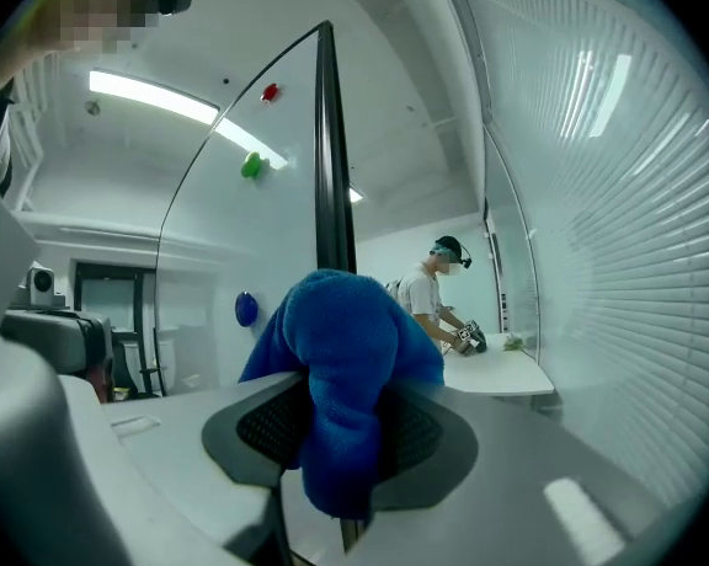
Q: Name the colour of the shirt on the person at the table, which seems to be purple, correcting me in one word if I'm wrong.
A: White
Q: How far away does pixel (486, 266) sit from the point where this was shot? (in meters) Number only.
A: 2.055
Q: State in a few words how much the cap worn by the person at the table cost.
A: Can't tell from the photo
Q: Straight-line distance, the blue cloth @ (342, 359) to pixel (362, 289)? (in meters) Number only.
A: 0.030
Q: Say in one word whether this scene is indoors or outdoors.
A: Indoors
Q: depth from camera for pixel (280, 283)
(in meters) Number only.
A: 0.123
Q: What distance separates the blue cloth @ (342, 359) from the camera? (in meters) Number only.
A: 0.074
